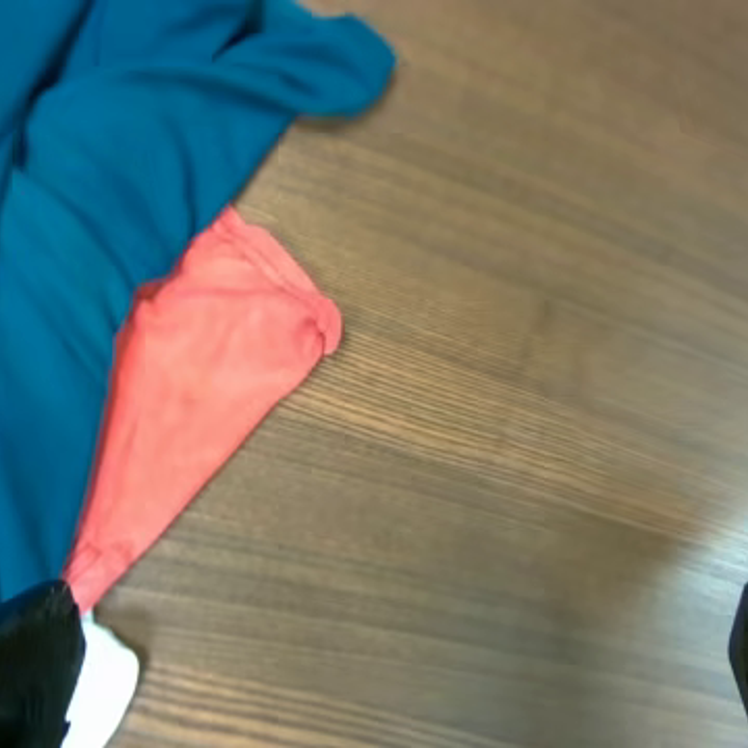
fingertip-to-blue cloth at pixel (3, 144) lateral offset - 150 mm left
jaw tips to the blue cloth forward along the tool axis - 188 mm
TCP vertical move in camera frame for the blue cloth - up
